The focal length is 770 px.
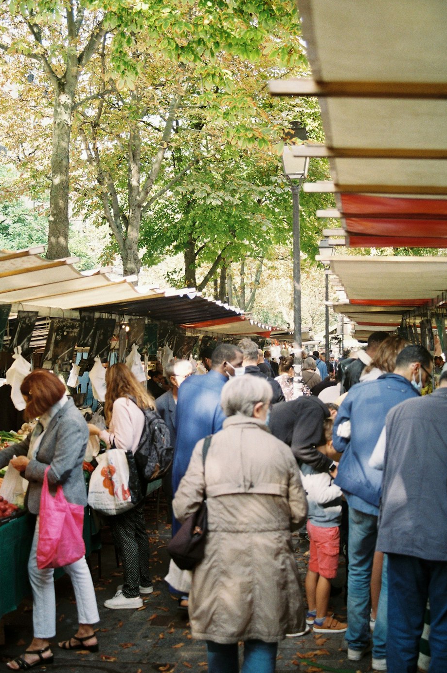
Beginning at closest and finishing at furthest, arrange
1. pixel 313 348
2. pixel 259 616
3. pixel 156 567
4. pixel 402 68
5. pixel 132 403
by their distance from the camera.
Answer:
pixel 402 68 → pixel 259 616 → pixel 132 403 → pixel 156 567 → pixel 313 348

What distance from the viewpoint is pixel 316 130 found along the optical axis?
77.4ft

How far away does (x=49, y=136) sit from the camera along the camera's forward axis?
2132 cm

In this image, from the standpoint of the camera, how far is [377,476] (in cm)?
496

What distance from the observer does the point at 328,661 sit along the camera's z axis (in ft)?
17.2

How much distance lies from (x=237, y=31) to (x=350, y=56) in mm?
9130

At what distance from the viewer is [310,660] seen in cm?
527

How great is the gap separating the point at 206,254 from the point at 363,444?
2072 cm

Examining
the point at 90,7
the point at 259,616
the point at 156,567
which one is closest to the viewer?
the point at 259,616

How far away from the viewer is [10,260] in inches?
232

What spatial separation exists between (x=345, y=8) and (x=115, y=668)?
456cm

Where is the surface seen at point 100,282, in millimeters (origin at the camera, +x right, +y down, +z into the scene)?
(-1167, -512, 7283)

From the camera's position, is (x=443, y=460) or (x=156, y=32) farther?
(x=156, y=32)

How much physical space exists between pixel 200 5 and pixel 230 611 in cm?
918

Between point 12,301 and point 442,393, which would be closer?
point 442,393

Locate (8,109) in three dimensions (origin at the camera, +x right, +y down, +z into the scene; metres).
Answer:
(-5.56, -5.86, 19.77)

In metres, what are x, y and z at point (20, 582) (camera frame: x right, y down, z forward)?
(-1.54, 1.86, 5.80)

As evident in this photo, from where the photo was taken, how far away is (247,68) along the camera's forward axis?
18909 mm

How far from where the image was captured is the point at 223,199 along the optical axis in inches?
866

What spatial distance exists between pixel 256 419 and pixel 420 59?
1894 millimetres

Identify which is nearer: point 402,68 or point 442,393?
point 402,68

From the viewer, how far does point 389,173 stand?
3.61 meters

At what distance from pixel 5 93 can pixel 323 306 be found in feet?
184
